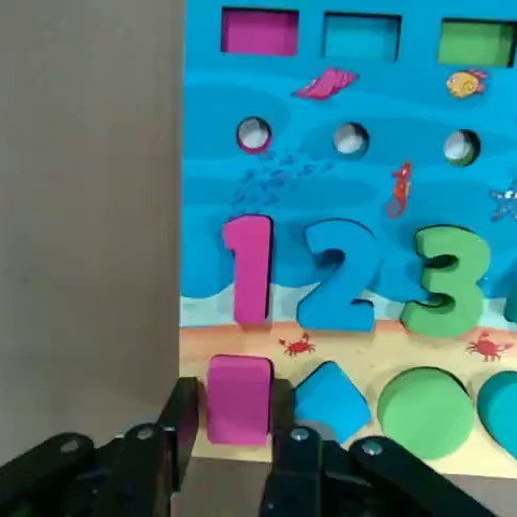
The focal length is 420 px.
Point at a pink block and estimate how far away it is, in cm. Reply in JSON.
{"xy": [238, 392], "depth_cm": 15.0}
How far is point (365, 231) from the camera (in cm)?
13.9
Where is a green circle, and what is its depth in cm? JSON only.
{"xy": [424, 406], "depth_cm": 15.0}
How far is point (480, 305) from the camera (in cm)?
14.1
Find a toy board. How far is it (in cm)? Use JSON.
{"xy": [391, 180], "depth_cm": 13.9}
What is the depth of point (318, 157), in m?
0.139
